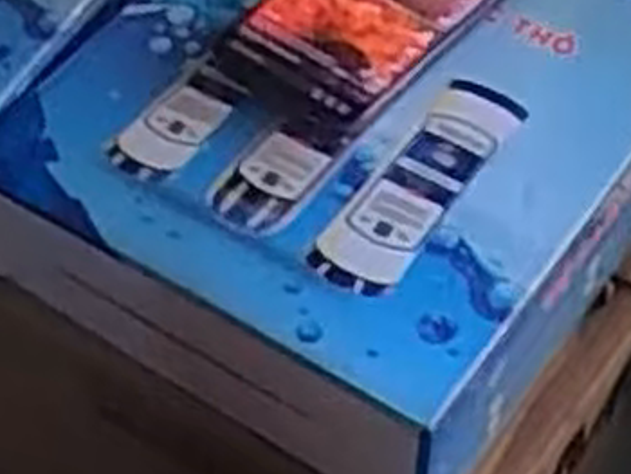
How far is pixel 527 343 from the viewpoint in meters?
0.543

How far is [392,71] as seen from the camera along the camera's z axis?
22.72 inches

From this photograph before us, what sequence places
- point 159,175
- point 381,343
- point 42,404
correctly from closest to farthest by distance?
point 381,343 → point 159,175 → point 42,404

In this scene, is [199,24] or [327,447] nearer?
[327,447]

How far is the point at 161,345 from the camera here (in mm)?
568

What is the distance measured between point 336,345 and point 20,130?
16.5 cm

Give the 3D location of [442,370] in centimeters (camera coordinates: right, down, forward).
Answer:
(4.4, 4.6, 50.3)

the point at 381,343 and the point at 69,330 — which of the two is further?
the point at 69,330

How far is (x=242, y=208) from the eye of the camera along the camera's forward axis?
0.548m

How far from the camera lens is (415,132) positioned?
0.567 metres

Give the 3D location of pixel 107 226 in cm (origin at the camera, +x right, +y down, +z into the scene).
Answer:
(-7.8, -0.4, 54.9)

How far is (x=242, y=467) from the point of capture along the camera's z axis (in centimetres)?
59.7

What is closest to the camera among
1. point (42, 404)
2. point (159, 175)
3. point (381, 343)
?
point (381, 343)

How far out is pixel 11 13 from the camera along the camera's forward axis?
2.036ft

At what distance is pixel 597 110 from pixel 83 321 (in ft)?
0.735

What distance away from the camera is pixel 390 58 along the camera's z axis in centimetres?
58.1

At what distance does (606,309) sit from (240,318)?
17.8cm

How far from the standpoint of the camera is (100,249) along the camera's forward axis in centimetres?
55.0

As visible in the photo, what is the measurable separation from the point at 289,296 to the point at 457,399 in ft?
0.234

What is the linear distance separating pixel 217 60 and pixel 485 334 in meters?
0.169

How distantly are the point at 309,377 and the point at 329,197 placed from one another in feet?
0.245

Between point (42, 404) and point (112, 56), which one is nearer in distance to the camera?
point (112, 56)

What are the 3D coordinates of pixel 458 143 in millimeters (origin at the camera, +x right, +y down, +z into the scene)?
(56, -37, 565)
